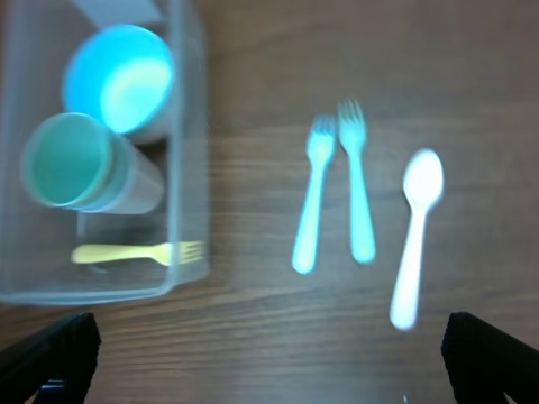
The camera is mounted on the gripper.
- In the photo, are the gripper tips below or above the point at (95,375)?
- Above
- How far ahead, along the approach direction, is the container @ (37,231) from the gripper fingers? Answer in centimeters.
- ~24.7 centimeters
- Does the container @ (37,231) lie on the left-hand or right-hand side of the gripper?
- Left
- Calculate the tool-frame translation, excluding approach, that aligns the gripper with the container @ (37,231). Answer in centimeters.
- Left by 23.3 centimeters; down by 11.0 centimeters
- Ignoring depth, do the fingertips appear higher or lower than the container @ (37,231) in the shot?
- Lower
